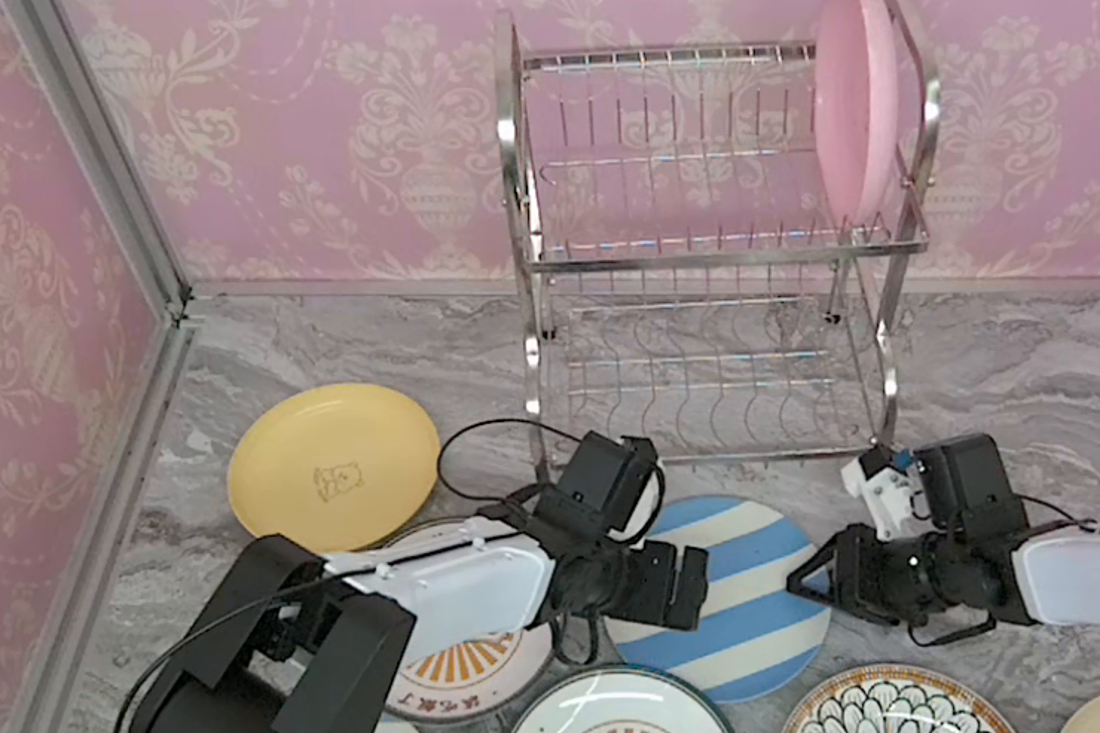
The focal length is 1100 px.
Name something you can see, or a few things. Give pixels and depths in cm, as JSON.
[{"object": "pink plate", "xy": [868, 94], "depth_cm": 76.2}, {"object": "chrome wire dish rack", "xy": [687, 295], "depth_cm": 123.9}]
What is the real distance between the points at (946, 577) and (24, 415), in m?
0.82
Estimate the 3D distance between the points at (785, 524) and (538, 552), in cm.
39.1
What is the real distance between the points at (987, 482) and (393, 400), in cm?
58.3
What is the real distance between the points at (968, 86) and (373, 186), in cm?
61.4
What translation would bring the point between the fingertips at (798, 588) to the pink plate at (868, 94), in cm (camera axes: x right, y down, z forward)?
1.7, -37.9, -22.0
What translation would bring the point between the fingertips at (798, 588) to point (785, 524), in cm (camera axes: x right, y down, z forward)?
-0.6, -5.1, 4.6
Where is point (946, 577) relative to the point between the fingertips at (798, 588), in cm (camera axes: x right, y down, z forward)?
9.5, -3.1, -13.0
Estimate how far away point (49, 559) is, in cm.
104.4
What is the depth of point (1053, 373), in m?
1.16
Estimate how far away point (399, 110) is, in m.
1.10
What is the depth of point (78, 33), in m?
1.03
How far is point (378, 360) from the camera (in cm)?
117.8
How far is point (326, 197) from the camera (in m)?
1.19
